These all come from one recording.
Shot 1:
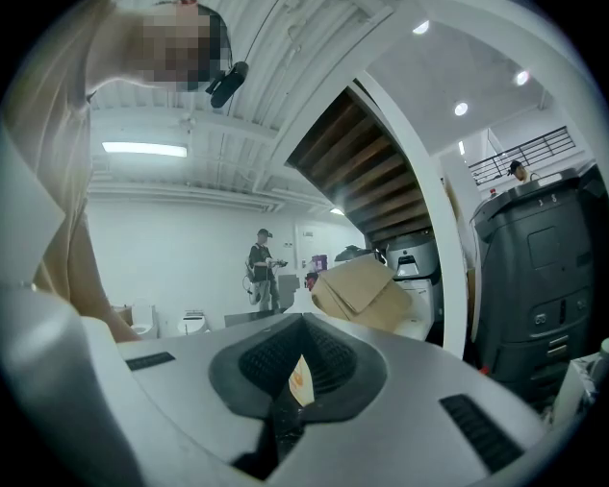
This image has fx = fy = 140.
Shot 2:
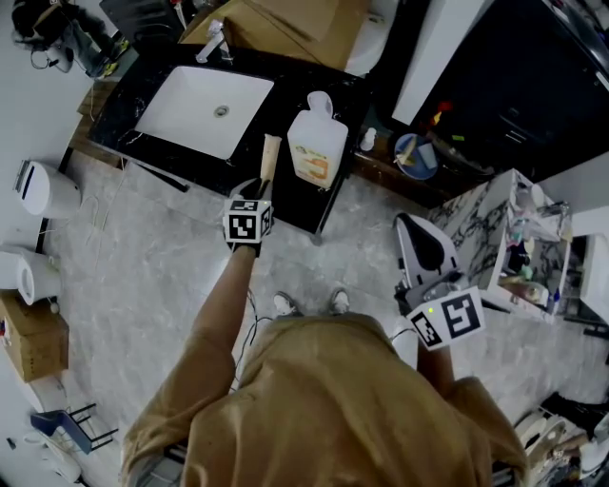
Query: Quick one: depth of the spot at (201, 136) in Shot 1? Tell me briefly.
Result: The depth of the spot at (201, 136) in Shot 1 is 144cm.
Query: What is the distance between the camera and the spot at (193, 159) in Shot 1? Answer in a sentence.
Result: In camera coordinates, the spot at (193, 159) in Shot 1 has a depth of 178cm.
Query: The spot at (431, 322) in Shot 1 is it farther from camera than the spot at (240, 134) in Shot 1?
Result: No
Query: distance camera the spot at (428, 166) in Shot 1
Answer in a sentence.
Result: The spot at (428, 166) in Shot 1 is at a depth of 51cm.
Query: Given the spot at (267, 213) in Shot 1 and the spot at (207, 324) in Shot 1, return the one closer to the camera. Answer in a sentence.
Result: Looking at the spot at (267, 213) in Shot 1 and the spot at (207, 324) in Shot 1, what sits nearer the lens is the spot at (207, 324) in Shot 1.
